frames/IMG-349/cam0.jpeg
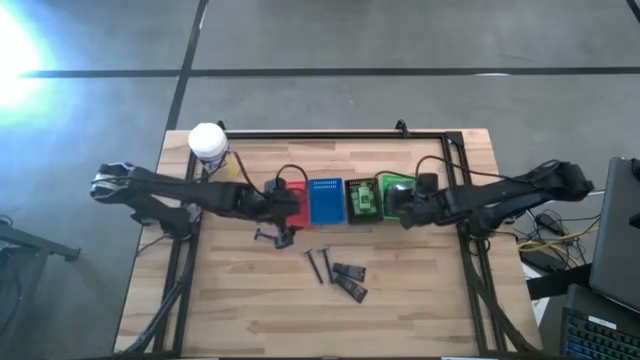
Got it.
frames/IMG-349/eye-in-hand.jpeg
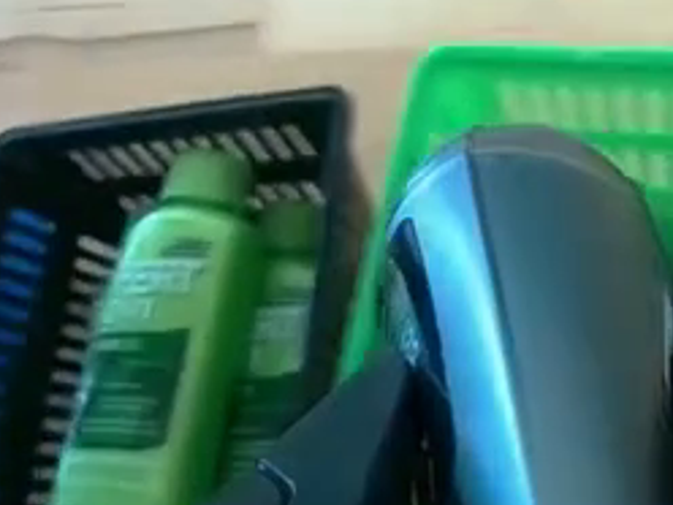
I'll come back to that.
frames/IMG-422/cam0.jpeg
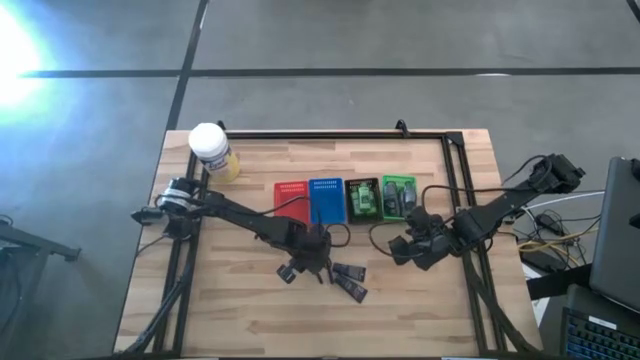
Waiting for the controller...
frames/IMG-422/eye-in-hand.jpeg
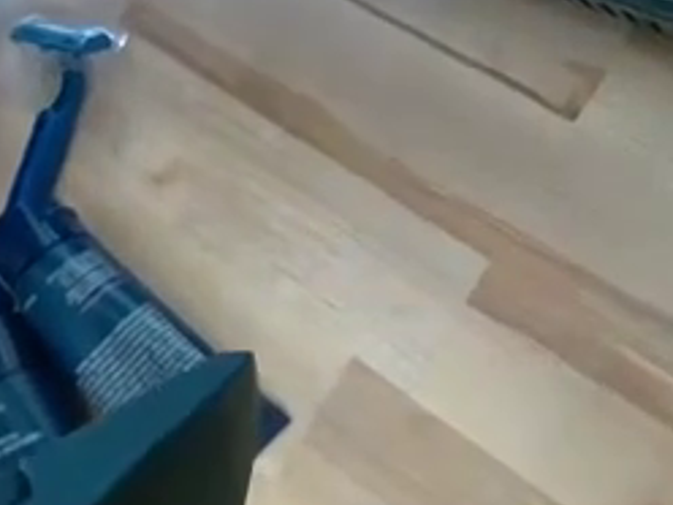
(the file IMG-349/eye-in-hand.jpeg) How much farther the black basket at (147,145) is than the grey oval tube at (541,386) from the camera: 17.9 centimeters.
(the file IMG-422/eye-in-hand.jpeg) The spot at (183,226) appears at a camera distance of 28.4 centimeters.
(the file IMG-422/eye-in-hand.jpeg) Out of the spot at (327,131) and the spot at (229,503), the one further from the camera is the spot at (327,131).
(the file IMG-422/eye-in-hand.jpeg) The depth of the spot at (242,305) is 27.1 centimeters.
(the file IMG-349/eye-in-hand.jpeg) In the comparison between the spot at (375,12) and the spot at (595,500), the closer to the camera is the spot at (595,500).
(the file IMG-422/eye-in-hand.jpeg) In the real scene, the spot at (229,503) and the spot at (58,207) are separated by 20.3 centimeters, point to point.
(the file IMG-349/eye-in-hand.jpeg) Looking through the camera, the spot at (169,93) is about 31.8 centimeters away.
